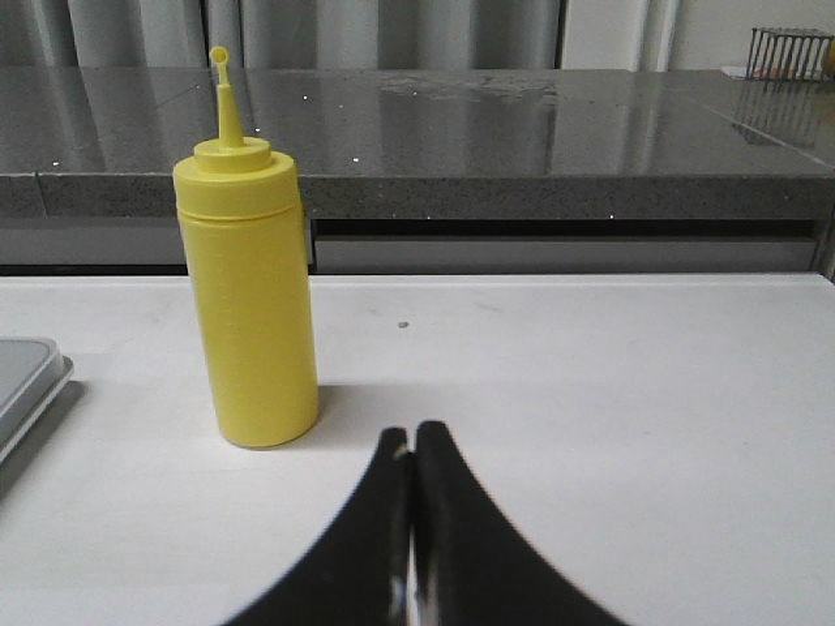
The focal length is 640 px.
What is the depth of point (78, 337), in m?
0.49
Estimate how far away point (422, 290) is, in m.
0.56
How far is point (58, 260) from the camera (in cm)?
60.0
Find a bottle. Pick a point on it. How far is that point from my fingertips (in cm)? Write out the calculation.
Where the fingertips would meet: pixel (429, 474), depth ≈ 11.7 cm
Bottle: pixel (239, 201), depth ≈ 30.9 cm
Ahead = object depth - fingertip depth = 30.9 - 11.7 = 19.2 cm
Right of the fingertips ≈ -8.6 cm
Down from the fingertips ≈ -7.8 cm
Total distance = √(ahead² + right² + down²) = √(19.2² + (-8.6)² + (-7.8)²) = 22.4 cm
